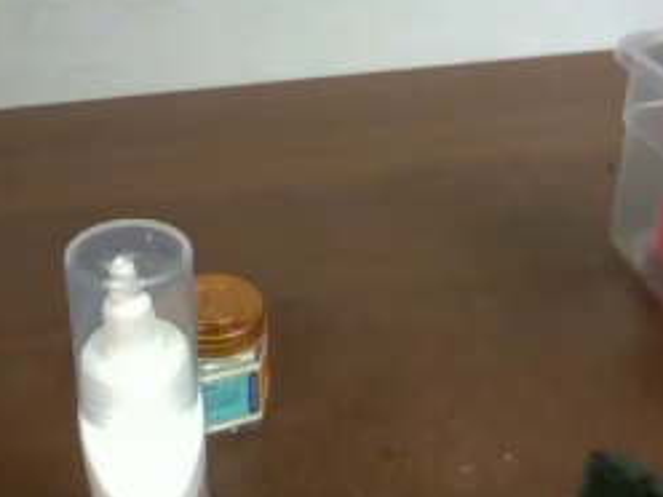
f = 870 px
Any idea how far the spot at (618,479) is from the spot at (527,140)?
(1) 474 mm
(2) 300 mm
1
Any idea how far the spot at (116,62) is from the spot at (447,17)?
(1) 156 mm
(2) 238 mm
2
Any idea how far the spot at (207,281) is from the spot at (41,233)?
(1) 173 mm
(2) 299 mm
1
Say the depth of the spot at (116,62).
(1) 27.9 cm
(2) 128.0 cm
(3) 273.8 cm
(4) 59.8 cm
4
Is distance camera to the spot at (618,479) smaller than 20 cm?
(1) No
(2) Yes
2
